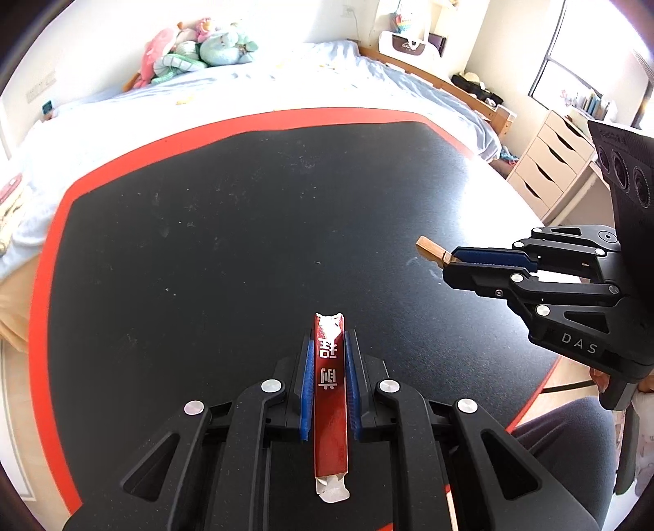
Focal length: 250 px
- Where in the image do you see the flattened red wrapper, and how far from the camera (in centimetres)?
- column 330, row 392, 10 cm
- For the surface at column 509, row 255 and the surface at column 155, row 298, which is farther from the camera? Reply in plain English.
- The more distant is the surface at column 155, row 298.
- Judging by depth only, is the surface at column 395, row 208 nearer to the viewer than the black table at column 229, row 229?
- no
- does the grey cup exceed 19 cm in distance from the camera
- The camera can't see the grey cup from here.
